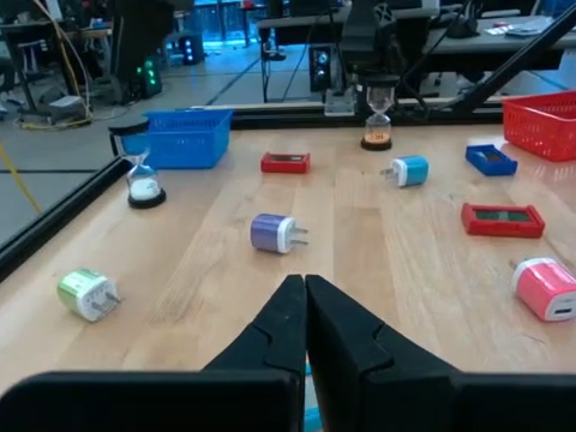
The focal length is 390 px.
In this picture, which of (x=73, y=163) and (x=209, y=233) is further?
(x=73, y=163)

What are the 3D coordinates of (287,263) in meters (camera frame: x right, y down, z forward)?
(-0.001, 0.043, 0.349)

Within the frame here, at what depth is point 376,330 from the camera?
0.237ft

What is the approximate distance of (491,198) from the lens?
432mm

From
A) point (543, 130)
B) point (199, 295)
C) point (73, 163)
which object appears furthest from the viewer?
point (73, 163)

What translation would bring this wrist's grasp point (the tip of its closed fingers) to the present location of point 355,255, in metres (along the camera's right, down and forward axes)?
(0.057, 0.015, 0.246)

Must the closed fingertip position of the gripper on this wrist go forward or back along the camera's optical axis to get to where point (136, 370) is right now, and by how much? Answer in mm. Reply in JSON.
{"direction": "forward", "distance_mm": 143}

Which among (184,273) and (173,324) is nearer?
(173,324)

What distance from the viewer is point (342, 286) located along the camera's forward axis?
318mm

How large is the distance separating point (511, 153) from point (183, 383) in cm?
59.7

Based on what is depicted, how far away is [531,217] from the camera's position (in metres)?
0.369

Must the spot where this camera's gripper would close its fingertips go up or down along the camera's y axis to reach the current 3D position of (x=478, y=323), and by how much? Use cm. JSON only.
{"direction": "down", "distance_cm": 5.5}

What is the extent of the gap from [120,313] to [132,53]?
238 millimetres

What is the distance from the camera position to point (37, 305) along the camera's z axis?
0.310 meters

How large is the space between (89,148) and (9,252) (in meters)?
3.098

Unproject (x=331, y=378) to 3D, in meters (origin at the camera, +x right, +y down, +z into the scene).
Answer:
(0.008, 0.032, 0.076)

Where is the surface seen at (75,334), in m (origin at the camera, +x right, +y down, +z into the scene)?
(-0.161, 0.089, 0.281)

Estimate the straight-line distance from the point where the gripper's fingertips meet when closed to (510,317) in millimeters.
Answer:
236

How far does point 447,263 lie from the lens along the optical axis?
339 millimetres

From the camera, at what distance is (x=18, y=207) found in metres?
2.232

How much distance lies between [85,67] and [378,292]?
14.610 feet

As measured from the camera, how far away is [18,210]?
220.0cm

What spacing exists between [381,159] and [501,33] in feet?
2.355

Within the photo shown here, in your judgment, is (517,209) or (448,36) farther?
(448,36)

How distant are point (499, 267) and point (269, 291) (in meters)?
0.193

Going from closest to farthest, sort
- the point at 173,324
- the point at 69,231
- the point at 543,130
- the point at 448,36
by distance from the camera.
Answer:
the point at 173,324
the point at 69,231
the point at 543,130
the point at 448,36

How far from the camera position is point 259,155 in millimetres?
582
